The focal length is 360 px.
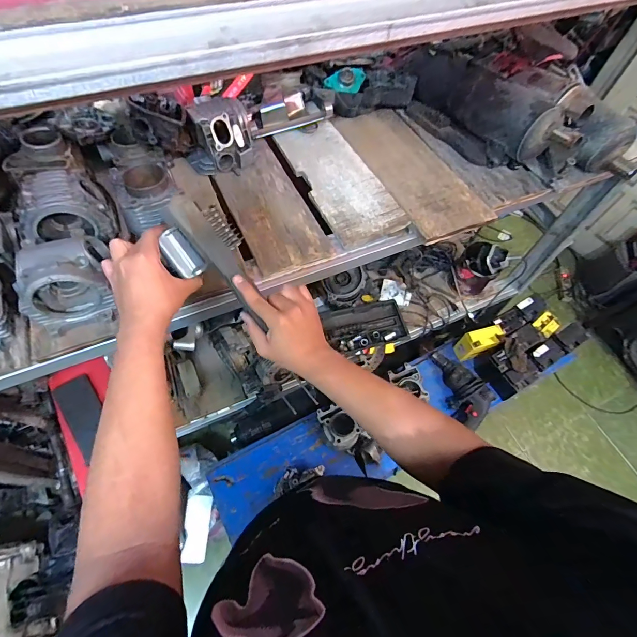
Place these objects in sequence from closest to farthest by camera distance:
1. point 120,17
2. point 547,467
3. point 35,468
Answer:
point 120,17 < point 35,468 < point 547,467

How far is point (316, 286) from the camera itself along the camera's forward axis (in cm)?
121.0

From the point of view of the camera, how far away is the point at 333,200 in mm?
726

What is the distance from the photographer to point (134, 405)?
381 millimetres

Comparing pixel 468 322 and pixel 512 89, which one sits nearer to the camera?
pixel 512 89

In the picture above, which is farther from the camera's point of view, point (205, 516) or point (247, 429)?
point (247, 429)

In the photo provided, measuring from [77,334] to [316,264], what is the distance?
39.9cm

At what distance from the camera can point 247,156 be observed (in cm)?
75.4

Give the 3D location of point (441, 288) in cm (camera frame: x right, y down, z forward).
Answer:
(44.7, -10.8, 129.5)

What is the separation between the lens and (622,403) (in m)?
1.557

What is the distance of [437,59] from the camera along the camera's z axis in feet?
2.515

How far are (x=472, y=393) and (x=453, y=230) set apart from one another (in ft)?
1.910

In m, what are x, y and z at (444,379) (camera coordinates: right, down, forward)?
(0.410, 0.200, 1.158)

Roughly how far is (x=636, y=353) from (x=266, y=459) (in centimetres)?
168.2

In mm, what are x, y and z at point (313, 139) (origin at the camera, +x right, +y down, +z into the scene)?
(-12, -409, 812)

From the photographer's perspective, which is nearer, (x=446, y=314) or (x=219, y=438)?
(x=446, y=314)

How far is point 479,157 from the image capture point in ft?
2.593

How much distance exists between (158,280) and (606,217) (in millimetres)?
2127

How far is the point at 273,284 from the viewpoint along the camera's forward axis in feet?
2.070

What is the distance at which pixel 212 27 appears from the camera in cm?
28.2

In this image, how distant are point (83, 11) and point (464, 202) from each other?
2.182 ft

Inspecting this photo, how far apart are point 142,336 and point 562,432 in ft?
5.668

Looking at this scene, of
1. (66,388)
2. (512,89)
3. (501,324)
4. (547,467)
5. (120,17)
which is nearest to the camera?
(120,17)
